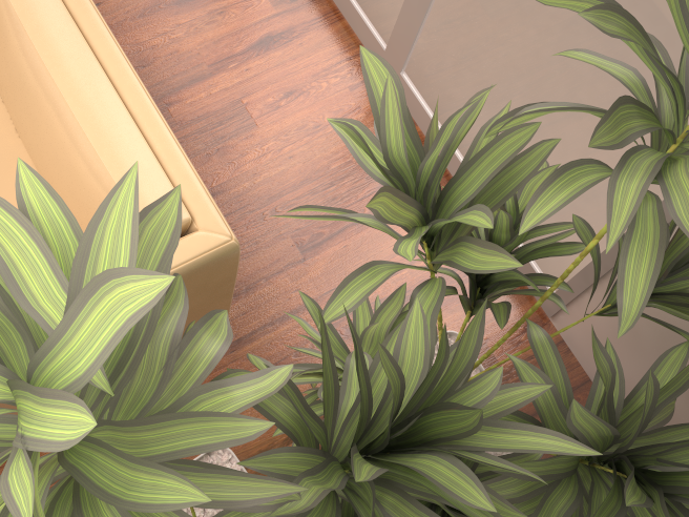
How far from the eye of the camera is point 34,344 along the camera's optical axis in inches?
42.9

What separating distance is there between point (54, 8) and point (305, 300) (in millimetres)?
951

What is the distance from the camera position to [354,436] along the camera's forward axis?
5.43ft

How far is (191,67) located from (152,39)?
0.17 metres

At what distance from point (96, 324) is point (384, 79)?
960 millimetres

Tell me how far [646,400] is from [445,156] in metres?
0.55

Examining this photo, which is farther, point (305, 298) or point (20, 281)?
point (305, 298)

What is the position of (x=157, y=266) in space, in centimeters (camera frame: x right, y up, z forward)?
(-22, -1, 107)

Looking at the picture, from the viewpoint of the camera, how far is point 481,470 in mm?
2272

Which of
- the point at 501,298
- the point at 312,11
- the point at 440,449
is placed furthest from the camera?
the point at 312,11

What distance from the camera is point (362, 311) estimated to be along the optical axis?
7.71ft

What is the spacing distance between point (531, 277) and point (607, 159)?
1.91ft

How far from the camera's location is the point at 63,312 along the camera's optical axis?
1.03 m

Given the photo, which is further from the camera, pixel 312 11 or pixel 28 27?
pixel 312 11

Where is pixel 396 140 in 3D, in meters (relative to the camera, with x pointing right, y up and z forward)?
(0.09, 0.21, 1.65)

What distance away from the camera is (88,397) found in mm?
1127

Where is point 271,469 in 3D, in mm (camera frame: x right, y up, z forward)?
(-127, -366, 1586)

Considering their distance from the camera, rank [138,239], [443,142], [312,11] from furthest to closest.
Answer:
[312,11] > [443,142] > [138,239]

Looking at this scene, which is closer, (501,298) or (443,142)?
(443,142)

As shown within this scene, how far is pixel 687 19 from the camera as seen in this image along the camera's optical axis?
1450 mm

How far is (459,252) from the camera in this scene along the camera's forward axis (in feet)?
5.69

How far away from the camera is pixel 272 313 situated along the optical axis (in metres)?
2.98

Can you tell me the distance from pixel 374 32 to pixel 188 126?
0.73m
